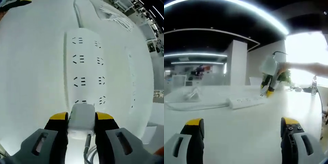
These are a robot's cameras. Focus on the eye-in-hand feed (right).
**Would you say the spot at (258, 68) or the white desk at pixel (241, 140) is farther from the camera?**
spot at (258, 68)

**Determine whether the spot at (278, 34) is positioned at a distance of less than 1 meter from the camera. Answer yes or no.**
no

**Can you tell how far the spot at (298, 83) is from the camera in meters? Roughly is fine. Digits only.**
1.68

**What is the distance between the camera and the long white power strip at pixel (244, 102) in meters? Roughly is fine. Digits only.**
0.31

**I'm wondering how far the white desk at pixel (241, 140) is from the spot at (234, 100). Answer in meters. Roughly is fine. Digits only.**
0.21

